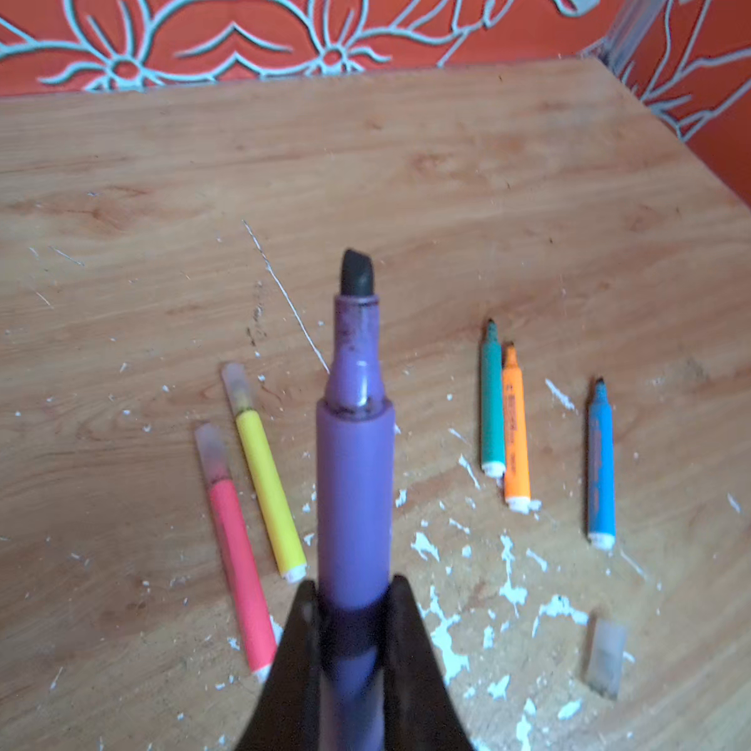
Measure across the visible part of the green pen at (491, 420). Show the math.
True size ~ 12.0 cm
Opposite edges: (490, 320), (493, 477)
Apparent size = sqrt((493 - 490)**2 + (477 - 320)**2) = 157 px
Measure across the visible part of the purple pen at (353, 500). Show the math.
True size ~ 1.4 cm
Opposite edges: (317, 500), (391, 500)
Apparent size = 391 - 317 = 74 px
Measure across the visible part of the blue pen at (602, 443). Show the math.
True size ~ 12.0 cm
Opposite edges: (602, 379), (602, 549)
Apparent size = 549 - 379 = 170 px
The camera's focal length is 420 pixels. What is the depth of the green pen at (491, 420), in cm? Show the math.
Depth = focal length * true size / apparent size = 420 * 12.0 / 157 = 32.1 cm
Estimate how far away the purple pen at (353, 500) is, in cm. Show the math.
Depth = focal length * true size / apparent size = 420 * 1.4 / 74 = 7.9 cm
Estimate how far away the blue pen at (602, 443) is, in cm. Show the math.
Depth = focal length * true size / apparent size = 420 * 12.0 / 170 = 29.6 cm
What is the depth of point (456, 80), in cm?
52.7
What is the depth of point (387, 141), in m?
0.449
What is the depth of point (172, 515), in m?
0.251
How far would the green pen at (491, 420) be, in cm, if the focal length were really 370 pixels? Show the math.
Depth = focal length * true size / apparent size = 370 * 12.0 / 157 = 28.3 cm
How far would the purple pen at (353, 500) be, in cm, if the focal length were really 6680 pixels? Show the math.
Depth = focal length * true size / apparent size = 6680 * 1.4 / 74 = 126.4 cm
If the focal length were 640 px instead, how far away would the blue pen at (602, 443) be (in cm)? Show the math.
Depth = focal length * true size / apparent size = 640 * 12.0 / 170 = 45.2 cm
